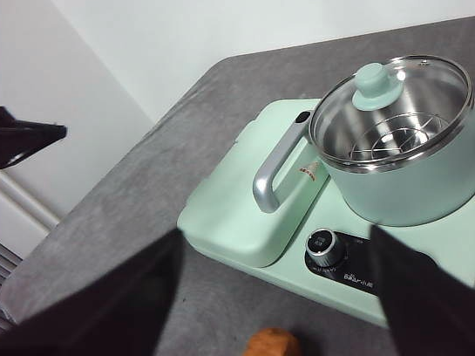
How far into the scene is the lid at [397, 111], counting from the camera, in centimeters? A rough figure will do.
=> approximately 37 cm
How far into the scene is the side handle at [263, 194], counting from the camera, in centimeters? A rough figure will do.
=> approximately 43 cm
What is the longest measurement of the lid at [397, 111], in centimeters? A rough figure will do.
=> approximately 15 cm
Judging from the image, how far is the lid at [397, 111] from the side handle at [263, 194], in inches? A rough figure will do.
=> approximately 6 in
